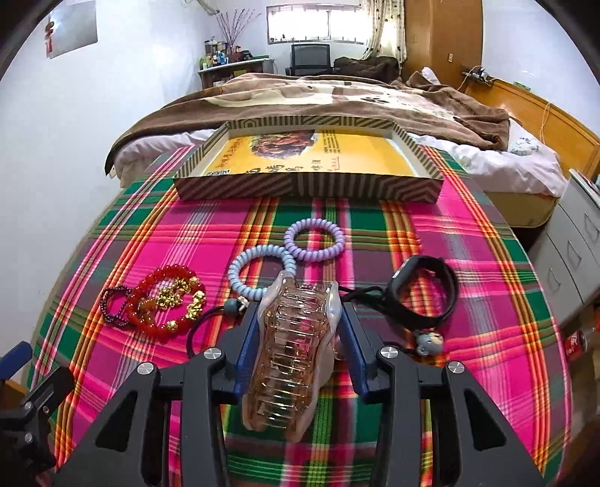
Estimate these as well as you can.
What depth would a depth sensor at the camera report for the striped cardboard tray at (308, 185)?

24.0 cm

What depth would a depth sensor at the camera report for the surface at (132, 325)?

15.1 cm

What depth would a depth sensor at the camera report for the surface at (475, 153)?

51.6 cm

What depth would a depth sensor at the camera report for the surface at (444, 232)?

20.9 cm

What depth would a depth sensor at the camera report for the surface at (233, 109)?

70.4 cm

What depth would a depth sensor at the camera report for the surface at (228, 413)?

11.2 cm

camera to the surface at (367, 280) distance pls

17.7 cm

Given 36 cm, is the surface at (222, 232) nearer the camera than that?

yes

